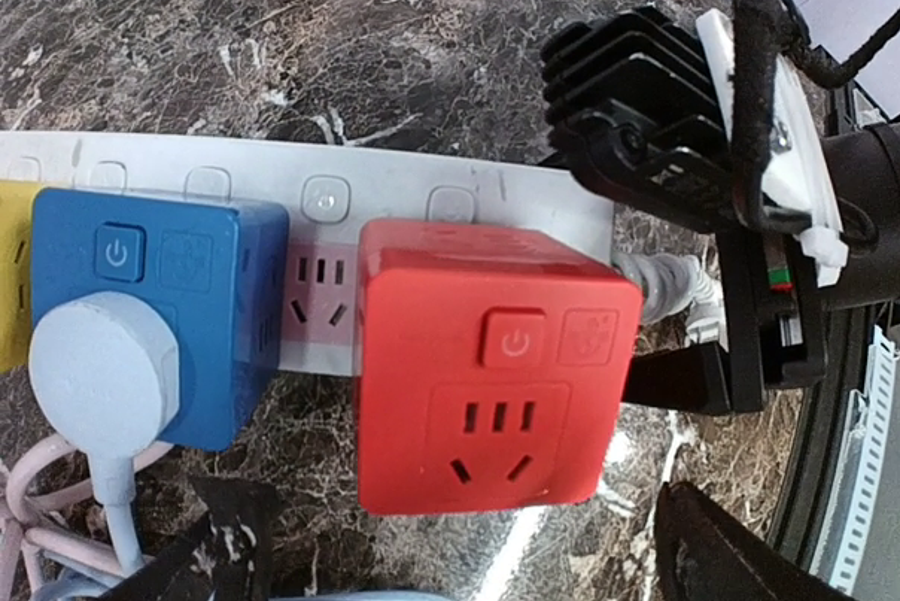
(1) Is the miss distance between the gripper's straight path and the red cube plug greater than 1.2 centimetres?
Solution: yes
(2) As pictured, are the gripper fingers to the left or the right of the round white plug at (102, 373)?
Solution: right
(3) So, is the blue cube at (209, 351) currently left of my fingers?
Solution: yes
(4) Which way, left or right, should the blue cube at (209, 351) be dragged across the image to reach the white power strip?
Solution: right
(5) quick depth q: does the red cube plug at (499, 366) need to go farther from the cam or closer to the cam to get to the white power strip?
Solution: farther
